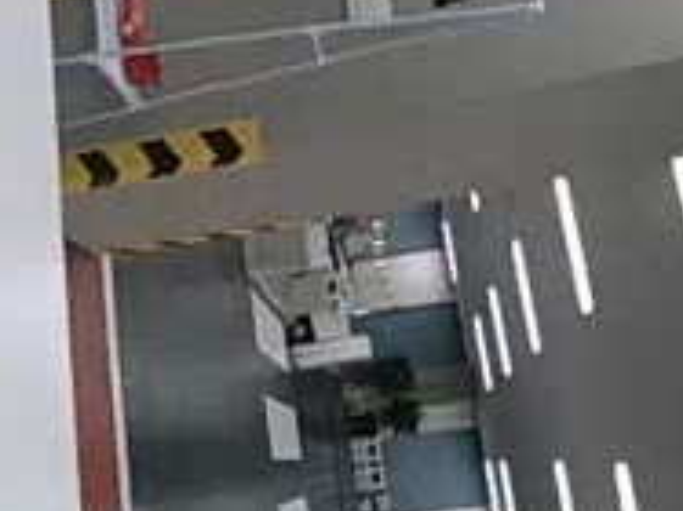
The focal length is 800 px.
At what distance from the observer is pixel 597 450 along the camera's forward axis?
6.822 m

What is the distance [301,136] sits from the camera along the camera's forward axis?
89.56 inches

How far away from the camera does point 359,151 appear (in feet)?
7.950

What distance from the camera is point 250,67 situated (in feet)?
7.607

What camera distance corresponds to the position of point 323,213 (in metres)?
2.918

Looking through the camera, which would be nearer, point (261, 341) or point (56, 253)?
point (56, 253)

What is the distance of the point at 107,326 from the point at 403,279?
24.600 feet

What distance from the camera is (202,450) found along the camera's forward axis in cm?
434.3

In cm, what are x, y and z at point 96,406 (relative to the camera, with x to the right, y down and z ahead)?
(-92.2, 57.0, 287.4)

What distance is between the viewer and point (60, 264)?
620 millimetres

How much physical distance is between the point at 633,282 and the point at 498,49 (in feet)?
11.392

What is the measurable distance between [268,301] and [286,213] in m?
4.977

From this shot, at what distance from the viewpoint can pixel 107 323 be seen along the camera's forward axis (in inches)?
123.65

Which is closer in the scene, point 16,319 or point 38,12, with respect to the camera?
point 16,319

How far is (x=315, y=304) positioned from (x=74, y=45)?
664.9cm

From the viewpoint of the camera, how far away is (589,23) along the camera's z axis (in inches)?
88.87

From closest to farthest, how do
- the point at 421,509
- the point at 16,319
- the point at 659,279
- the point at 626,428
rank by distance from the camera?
the point at 16,319 < the point at 659,279 < the point at 626,428 < the point at 421,509

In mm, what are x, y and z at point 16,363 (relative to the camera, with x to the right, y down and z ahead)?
(-226, 75, 526)

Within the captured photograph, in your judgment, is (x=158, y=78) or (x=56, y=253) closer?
(x=56, y=253)

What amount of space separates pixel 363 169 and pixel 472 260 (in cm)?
740.1

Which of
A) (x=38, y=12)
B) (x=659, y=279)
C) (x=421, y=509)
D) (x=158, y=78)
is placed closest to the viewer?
(x=38, y=12)

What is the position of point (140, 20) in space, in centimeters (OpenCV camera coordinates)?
(-56.1, -65.2, 217.8)

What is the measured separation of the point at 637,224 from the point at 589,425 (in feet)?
8.036
